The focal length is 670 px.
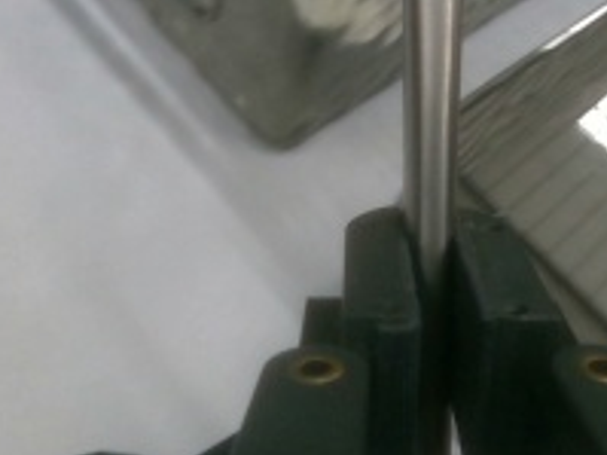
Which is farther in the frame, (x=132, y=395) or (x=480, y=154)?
(x=480, y=154)

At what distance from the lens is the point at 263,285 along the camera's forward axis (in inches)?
8.06

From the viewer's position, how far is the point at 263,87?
0.20 m

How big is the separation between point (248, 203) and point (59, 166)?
58 mm

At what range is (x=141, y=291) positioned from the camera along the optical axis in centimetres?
19.7

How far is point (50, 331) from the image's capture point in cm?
18.8

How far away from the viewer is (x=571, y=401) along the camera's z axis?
61 mm

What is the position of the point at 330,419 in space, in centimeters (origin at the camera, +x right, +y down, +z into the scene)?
(0.3, 1.8, 6.1)

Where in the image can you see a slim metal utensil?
(428, 80)

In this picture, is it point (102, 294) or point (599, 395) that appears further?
point (102, 294)

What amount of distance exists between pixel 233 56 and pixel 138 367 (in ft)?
0.31

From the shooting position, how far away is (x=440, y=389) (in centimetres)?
8.5

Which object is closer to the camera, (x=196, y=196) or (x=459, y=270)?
(x=459, y=270)

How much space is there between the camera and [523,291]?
0.247 ft

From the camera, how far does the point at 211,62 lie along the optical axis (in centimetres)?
21.6

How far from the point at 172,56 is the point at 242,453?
0.20 metres

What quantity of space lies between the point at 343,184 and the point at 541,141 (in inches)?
3.29

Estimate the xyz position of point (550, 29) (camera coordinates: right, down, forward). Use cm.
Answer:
(10.7, -8.6, 27.7)
